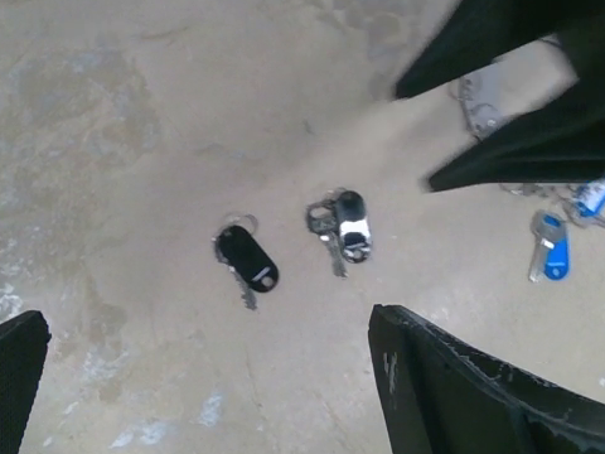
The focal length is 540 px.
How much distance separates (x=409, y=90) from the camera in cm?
29.0

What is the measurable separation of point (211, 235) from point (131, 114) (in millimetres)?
91

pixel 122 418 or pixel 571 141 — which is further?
pixel 122 418

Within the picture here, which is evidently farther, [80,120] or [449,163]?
[80,120]

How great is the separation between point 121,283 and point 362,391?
0.566 ft

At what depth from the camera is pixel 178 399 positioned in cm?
32.5

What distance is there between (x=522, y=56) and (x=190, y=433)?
36.2 cm

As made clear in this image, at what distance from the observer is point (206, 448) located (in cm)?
32.9

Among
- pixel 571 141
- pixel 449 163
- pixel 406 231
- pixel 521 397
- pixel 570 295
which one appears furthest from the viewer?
pixel 570 295

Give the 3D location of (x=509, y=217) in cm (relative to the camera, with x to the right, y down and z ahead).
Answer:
(15.0, -0.7, 41.3)

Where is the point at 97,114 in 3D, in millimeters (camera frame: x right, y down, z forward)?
(-127, -70, 324)

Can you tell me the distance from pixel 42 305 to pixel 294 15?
0.821 feet

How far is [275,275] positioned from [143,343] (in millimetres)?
93

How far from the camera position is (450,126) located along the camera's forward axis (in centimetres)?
40.3

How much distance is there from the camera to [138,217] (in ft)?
1.070

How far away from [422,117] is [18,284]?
291 mm

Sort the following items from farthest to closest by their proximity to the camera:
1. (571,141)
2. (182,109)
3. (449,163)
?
(182,109)
(449,163)
(571,141)

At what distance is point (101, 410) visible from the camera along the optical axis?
31.0cm

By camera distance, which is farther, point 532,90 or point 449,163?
point 532,90

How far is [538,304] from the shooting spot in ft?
1.359

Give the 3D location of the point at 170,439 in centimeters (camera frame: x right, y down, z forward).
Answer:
(-8.0, 12.9, 32.2)

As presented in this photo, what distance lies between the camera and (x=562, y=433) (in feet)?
0.226

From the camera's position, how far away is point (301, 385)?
351mm
